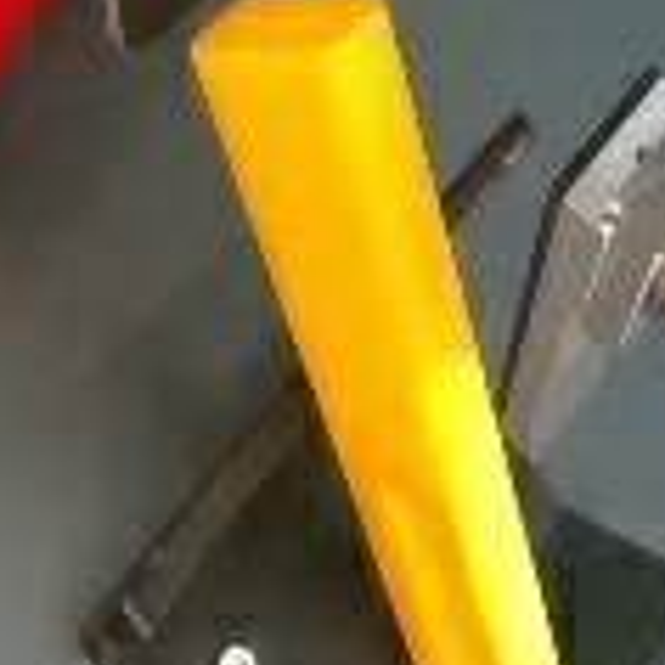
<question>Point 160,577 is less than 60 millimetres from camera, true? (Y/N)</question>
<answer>N</answer>
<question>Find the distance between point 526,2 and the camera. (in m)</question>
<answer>Around 0.312 metres.</answer>
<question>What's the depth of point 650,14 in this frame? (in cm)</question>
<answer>Looks like 33.3 centimetres.</answer>
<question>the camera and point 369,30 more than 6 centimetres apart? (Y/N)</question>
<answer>Y</answer>
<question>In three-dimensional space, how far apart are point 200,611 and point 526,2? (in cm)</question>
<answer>Straight line: 19.6 centimetres.</answer>
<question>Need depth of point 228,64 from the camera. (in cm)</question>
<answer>It's 14.4 centimetres away.</answer>
